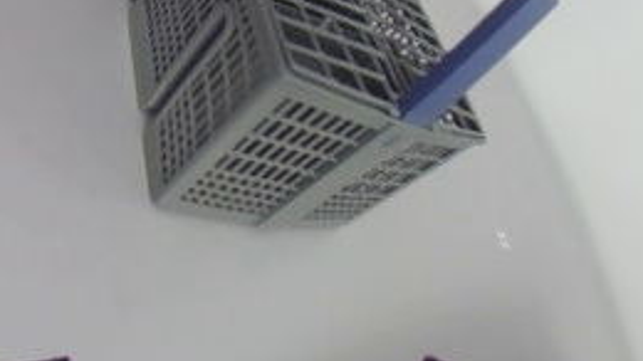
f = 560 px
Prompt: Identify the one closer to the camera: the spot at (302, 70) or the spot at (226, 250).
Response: the spot at (302, 70)

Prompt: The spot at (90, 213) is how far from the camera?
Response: 258 millimeters

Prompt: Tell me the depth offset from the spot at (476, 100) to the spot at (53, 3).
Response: -365 millimeters

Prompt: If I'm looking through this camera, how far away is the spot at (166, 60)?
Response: 291 millimeters

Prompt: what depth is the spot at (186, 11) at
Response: 282 millimeters

